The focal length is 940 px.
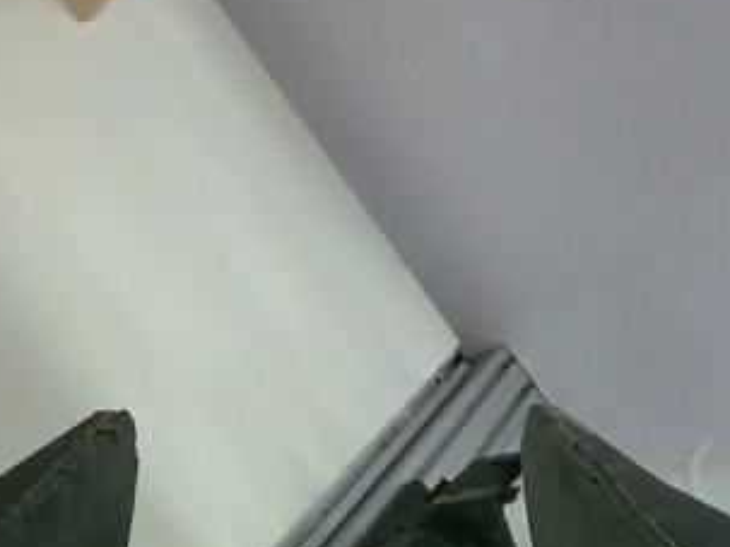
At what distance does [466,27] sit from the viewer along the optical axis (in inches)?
30.28

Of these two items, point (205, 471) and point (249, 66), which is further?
point (249, 66)

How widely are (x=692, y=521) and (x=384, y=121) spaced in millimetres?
755

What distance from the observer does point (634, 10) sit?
708 mm

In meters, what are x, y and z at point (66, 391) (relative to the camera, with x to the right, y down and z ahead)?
(-0.175, 0.069, 0.540)

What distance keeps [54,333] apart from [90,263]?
0.199 ft

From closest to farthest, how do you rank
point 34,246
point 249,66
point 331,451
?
point 34,246
point 331,451
point 249,66

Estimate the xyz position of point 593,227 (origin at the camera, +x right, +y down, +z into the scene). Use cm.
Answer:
(18.9, -3.7, 79.2)

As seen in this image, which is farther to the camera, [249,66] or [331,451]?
[249,66]

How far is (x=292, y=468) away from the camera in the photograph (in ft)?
2.081

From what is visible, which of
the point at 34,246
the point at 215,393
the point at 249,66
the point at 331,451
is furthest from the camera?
the point at 249,66

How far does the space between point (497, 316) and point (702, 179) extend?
0.724ft

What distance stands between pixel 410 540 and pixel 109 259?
0.262 m

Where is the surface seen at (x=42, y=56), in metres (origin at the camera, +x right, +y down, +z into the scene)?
(-0.225, -0.150, 0.649)

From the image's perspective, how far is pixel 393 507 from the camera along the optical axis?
0.674 meters

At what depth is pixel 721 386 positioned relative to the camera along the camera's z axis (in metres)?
0.800

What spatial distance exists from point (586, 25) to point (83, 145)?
1.261 ft

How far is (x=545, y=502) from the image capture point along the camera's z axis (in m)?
0.132

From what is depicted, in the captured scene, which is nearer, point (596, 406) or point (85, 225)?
point (85, 225)

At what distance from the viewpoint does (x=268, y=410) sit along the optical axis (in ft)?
2.110

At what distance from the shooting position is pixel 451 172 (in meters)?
0.826

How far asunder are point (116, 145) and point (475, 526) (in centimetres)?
35.6

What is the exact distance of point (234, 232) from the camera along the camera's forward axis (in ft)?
2.301
